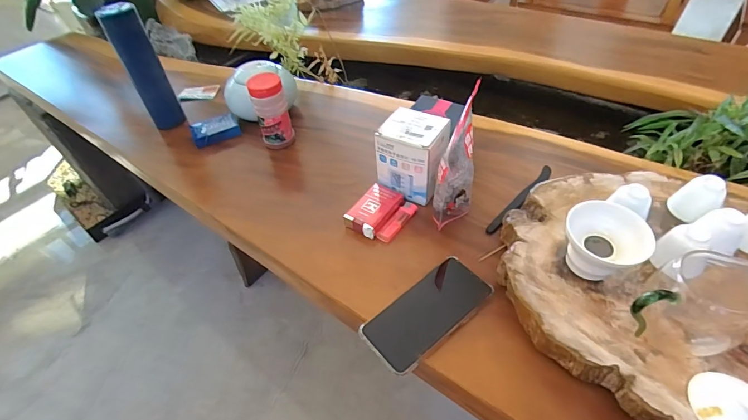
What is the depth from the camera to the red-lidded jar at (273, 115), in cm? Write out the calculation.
Edges: (259, 72), (283, 148)
Real span across the view ≈ 14.2 cm
Span in pixels = sqrt((283 - 259)^2 + (148 - 72)^2) = 80 px
Focal length ≈ 390 px
Distance = focal length * real span / span in pixels = 390 * 14.2 / 80 = 69.2 cm
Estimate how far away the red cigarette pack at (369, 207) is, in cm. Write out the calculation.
Edges: (389, 188), (354, 230)
Real span across the view ≈ 8.2 cm
Span in pixels = sqrt((389 - 354)^2 + (230 - 188)^2) = 55 px
Distance = focal length * real span / span in pixels = 390 * 8.2 / 55 = 58.1 cm
